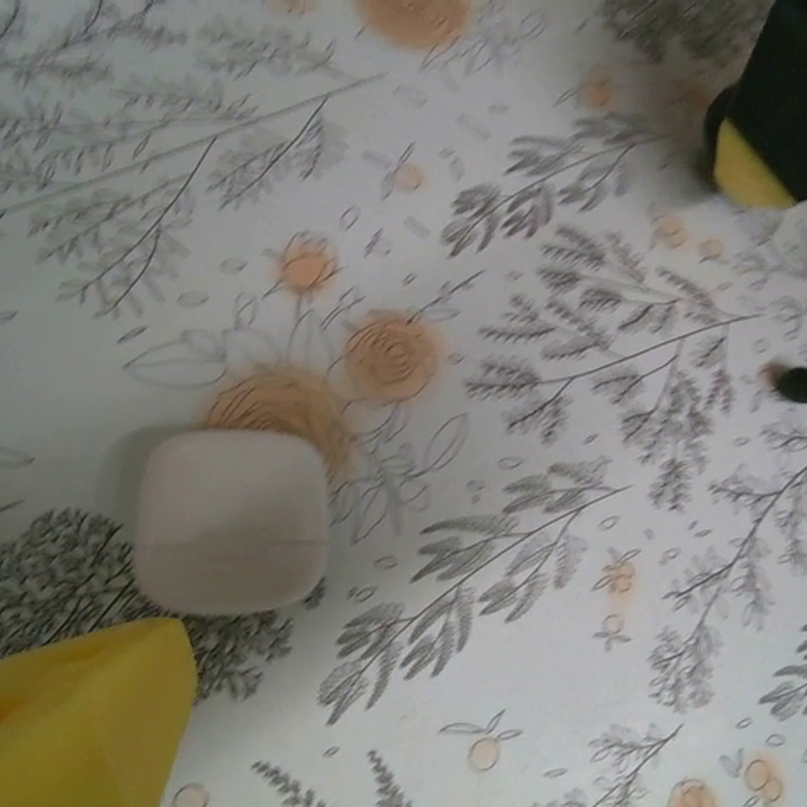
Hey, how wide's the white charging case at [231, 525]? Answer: about 4.4 cm
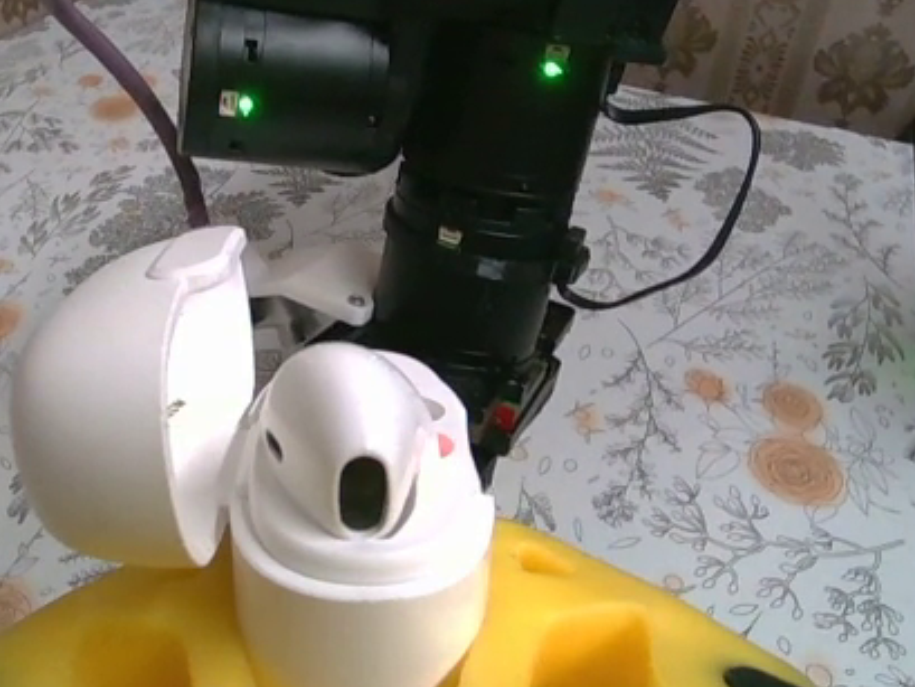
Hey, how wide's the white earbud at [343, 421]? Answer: about 1.3 cm
